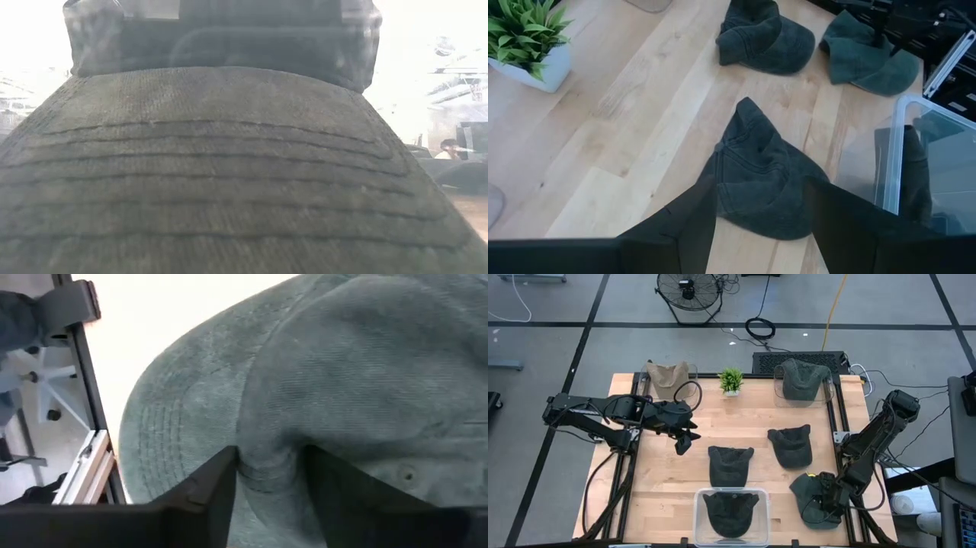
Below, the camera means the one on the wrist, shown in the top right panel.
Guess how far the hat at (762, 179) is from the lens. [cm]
32.6
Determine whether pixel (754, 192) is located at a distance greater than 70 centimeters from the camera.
no
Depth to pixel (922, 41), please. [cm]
58.4
